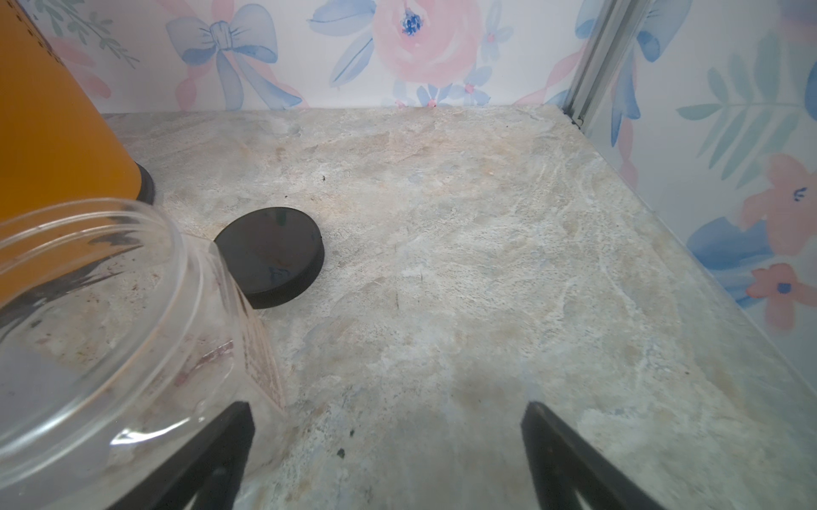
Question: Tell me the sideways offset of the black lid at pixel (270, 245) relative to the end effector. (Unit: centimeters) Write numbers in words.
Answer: Left: ten centimetres.

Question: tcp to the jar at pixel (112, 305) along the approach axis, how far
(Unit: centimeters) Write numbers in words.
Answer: Eleven centimetres.

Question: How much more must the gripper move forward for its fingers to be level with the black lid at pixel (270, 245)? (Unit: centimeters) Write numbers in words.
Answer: Fifteen centimetres.

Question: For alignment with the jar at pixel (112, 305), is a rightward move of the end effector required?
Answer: No.

